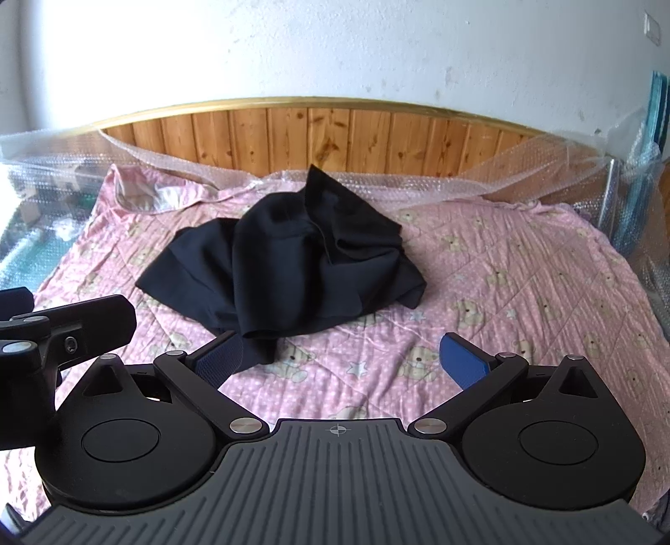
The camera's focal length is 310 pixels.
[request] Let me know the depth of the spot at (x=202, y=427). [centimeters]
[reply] 5.8 centimeters.
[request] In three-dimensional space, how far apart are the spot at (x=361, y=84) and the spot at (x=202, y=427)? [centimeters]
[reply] 66.5 centimeters
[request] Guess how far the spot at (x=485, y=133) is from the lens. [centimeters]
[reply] It's 62.1 centimeters away.
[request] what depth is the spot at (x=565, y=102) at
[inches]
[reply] Depth: 22.4 inches.
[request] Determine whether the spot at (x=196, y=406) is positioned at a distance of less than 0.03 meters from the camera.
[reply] No.
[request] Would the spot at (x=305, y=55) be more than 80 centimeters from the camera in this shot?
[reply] No.
